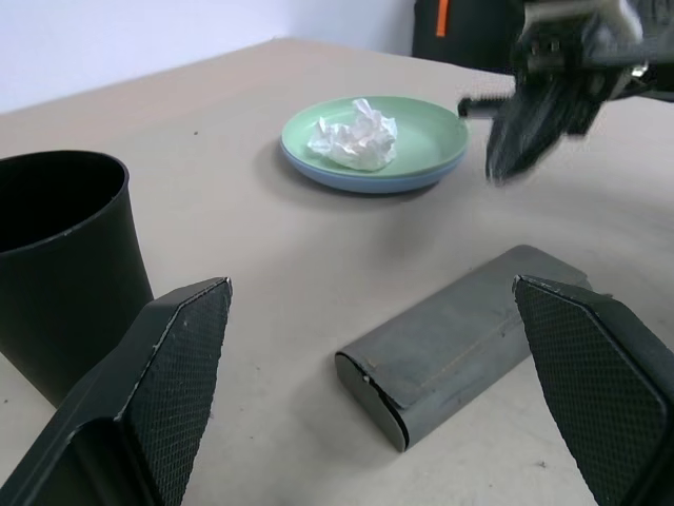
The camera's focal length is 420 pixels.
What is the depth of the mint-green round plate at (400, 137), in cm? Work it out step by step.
Real size ≈ 18.5 cm
Edge pixels: (281, 137), (468, 137)
Size in pixels = 468 - 281 = 187 px
Distance from the camera = focal length * real size / size in pixels = 420 * 18.5 / 187 = 41.6 cm
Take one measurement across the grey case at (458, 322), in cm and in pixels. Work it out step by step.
Real size ≈ 5.6 cm
Edge pixels: (436, 293), (500, 376)
Size in pixels = sqrt((500 - 436)^2 + (376 - 293)^2) = 105 px
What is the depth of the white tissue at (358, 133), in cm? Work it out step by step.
Real size ≈ 6.3 cm
Edge pixels: (344, 164), (371, 107)
Size in pixels = sqrt((371 - 344)^2 + (164 - 107)^2) = 63 px
Distance from the camera = focal length * real size / size in pixels = 420 * 6.3 / 63 = 42.0 cm
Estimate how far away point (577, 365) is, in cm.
7.6
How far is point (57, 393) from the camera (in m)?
0.202
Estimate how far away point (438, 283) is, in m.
0.283
